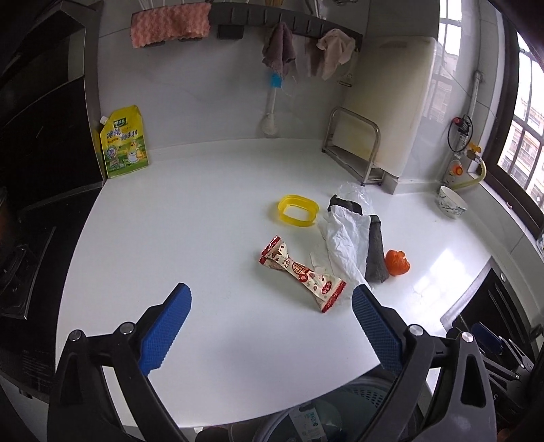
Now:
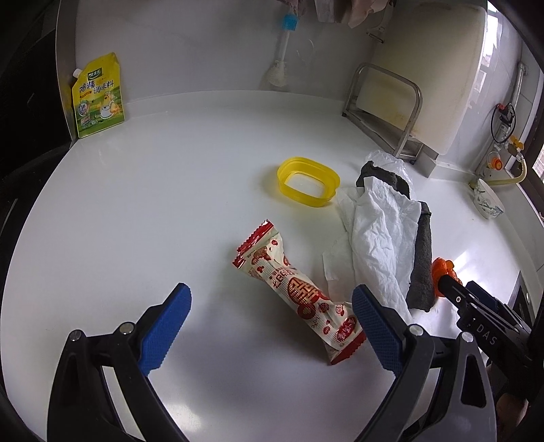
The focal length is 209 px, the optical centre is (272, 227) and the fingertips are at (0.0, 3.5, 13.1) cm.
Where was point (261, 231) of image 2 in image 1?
[274, 241]
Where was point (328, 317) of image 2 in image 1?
[315, 281]
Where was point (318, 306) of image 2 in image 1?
[309, 275]
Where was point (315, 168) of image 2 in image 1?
[302, 201]
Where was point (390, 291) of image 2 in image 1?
[349, 267]
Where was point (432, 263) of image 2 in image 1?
[385, 253]
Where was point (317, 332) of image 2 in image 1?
[310, 289]
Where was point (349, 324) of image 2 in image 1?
[327, 286]
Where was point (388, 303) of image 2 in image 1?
[349, 273]
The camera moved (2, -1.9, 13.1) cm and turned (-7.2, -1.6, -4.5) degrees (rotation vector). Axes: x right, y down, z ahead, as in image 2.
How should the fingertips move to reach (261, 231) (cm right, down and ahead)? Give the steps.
Same point in image 1: (274, 241)
Lens distortion: small
Corrected for the turn = (274, 241) rotated by (7.2, 1.6, 4.5) degrees = (280, 215)
Parallax in x = 280 - 261 = 19 px
Pixels from centre = 280 - 272 = 8 px
Depth = (focal length * move right - pixels from centre * move ahead) / parallax = (209 * 2 - 8 * 13.1) / 19 = (418 - 104.8) / 19 = 313.2 / 19 = 16.5 cm
Right of the camera = (x - centre x) * depth / focal length = (261 - 272) * 16.5 / 209 = -0.9 cm
Down from the camera = (y - centre y) * depth / focal length = (231 - 227) * 16.5 / 209 = 0.3 cm
From the fingertips = (right, down, depth) - fingertips = (-0.9, 0.3, 16.5) - (0.0, 3.5, 13.1) = (-0.9, -3.2, 3.4) cm
Between the fingers? no
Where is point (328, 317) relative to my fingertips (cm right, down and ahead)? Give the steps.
Same point in image 1: (315, 281)
Lens distortion: small
Corrected for the turn = (315, 281) rotated by (7.2, 1.6, 4.5) degrees = (317, 257)
Parallax in y = 257 - 317 = -60 px
Pixels from centre = 257 - 227 = 30 px
Depth = (focal length * move down - pixels from centre * move ahead) / parallax = (209 * (-1.9) - 30 * 13.1) / (-60) = (-397.1 - 393) / (-60) = -790.1 / (-60) = 13.2 cm
Right of the camera ≈ 3.9 cm
Down from the camera ≈ 6.2 cm
From the fingertips = (right, down, depth) - fingertips = (3.9, 6.2, 13.2) - (0.0, 3.5, 13.1) = (3.9, 2.7, 0.1) cm
Between the fingers? no
